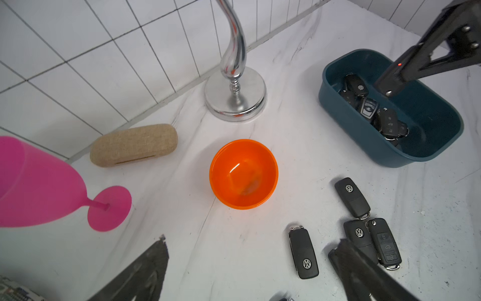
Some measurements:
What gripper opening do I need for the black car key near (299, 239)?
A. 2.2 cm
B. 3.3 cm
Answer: B.
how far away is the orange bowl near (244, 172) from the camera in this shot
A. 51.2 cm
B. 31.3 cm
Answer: B.
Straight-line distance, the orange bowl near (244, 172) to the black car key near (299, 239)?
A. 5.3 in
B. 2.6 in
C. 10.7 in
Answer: A.
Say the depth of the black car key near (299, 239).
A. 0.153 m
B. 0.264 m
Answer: B.
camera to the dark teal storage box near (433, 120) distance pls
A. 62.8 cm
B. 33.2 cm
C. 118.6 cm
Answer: B.
